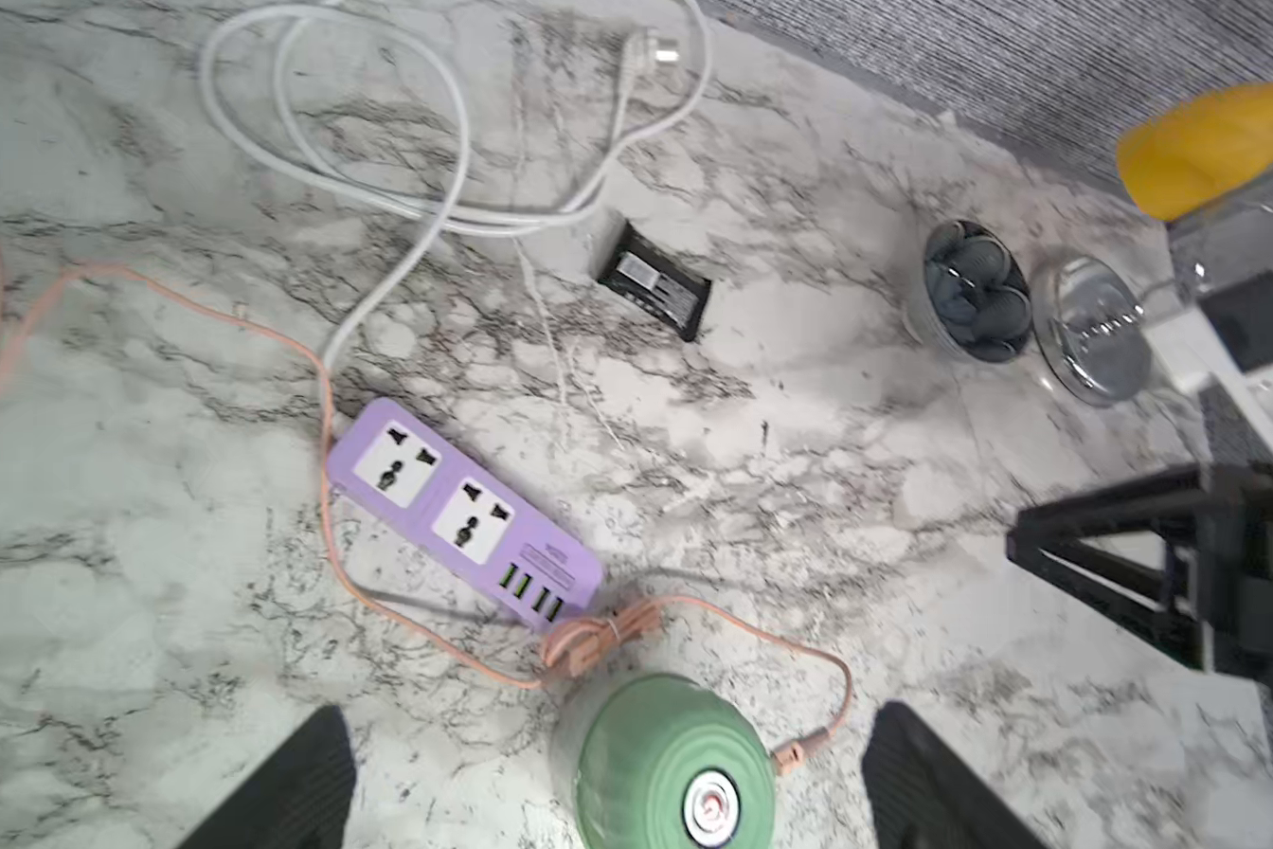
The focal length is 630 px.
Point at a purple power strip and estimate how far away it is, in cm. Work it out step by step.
Pixel: (399, 468)
Endpoints: (348, 432), (586, 609)
Size in the image = sqrt((586 - 348)^2 + (609 - 432)^2) = 297 px
Actual size: about 15.4 cm
Depth = focal length * actual size / size in the image = 630 * 15.4 / 297 = 32.7 cm
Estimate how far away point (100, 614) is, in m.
0.296
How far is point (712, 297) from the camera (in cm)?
47.0
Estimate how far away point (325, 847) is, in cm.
9.1
